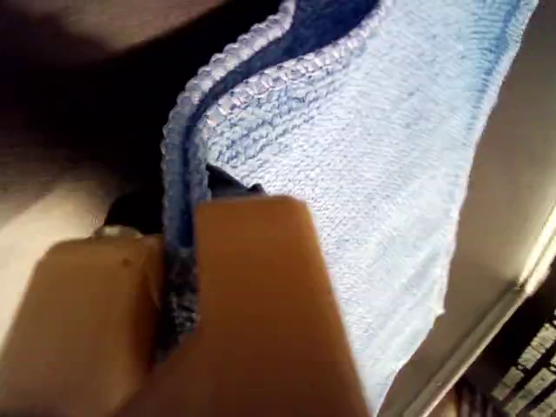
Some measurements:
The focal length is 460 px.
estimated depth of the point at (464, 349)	65 cm.
